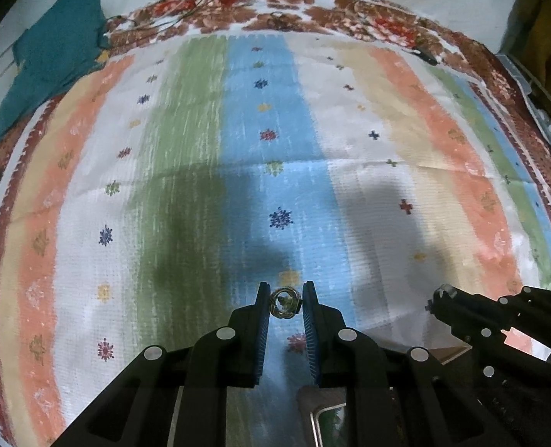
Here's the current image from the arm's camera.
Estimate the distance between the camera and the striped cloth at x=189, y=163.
9.9 inches
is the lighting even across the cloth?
no, a soft shadow falls across the middle and lower part of the cloth.
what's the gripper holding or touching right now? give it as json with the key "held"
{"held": "small silver ring-shaped object"}
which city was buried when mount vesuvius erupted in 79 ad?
pompeii, along with herculaneum
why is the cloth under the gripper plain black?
it isn't, it has pastel stripes
